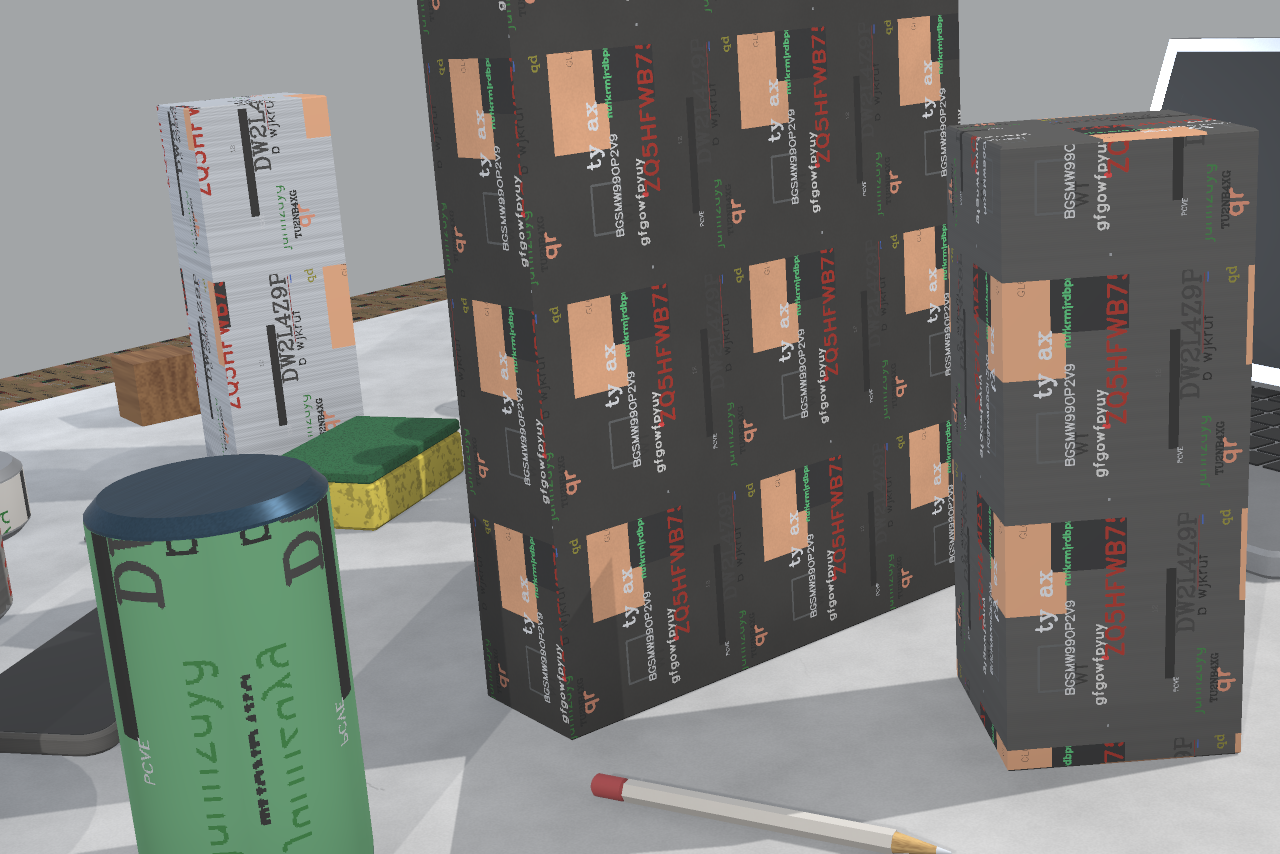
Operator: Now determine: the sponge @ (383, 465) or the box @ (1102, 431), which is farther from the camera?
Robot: the sponge
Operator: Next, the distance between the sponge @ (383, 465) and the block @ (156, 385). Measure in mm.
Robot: roughly 297 millimeters
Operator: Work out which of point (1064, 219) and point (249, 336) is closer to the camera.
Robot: point (1064, 219)
